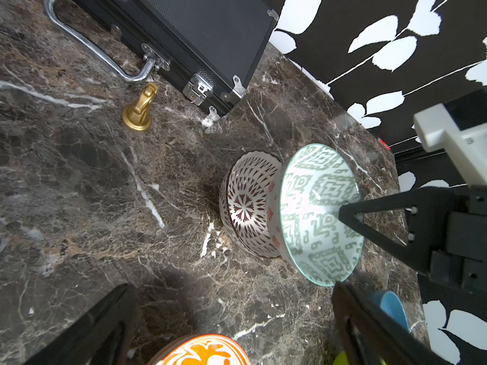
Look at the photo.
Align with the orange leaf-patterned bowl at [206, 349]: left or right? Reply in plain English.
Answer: Compared with the jaws, the orange leaf-patterned bowl at [206, 349] is off to the left.
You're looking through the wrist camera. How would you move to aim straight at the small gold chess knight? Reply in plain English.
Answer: The gripper is lined up with the small gold chess knight once it moves 0.097m to the left and 0.043m up.
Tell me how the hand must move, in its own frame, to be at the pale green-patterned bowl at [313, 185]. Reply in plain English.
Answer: In gripper coordinates, the offset from the fingertips to the pale green-patterned bowl at [313, 185] is 0.091m to the right, 0.026m down and 0.142m forward.
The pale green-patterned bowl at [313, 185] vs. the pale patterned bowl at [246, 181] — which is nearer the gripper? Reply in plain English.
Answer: From the fingertips, the nearer of the pale green-patterned bowl at [313, 185] and the pale patterned bowl at [246, 181] is the pale patterned bowl.
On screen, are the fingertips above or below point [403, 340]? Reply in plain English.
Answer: The fingertips appear above point [403, 340] in the photo.
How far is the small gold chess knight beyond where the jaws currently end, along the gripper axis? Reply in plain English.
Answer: For the fingertips to be even with the small gold chess knight, the arm must advance 0.145m.
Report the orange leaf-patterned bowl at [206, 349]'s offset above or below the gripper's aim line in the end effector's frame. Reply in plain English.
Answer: For the arm to point straight at the orange leaf-patterned bowl at [206, 349], its up/down shift in the gripper's own frame is 0.100m down.
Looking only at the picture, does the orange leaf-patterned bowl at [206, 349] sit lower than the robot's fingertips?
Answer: Yes.
